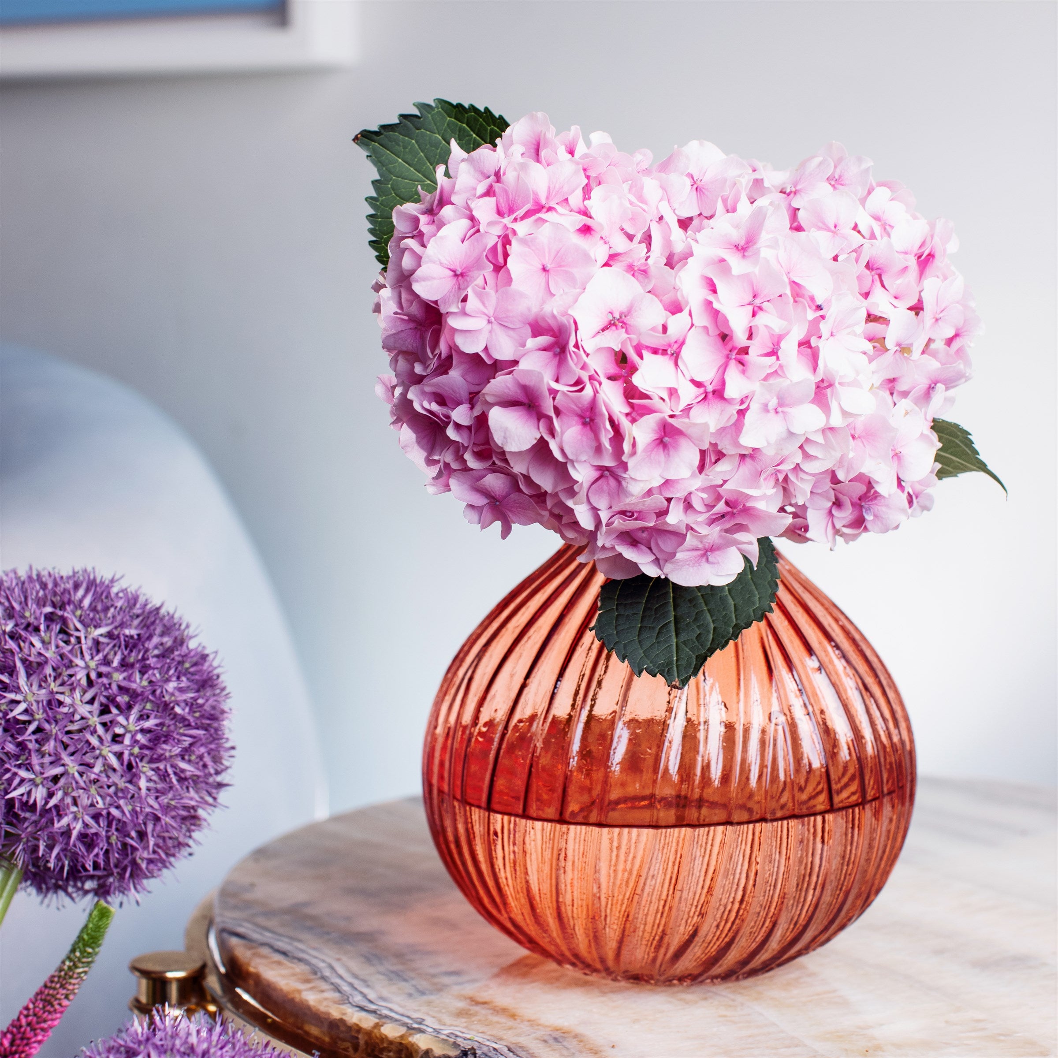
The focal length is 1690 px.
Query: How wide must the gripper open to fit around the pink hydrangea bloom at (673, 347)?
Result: 16 centimeters
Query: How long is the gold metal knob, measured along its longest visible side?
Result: 3 centimeters
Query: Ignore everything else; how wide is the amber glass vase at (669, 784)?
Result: 15 centimeters
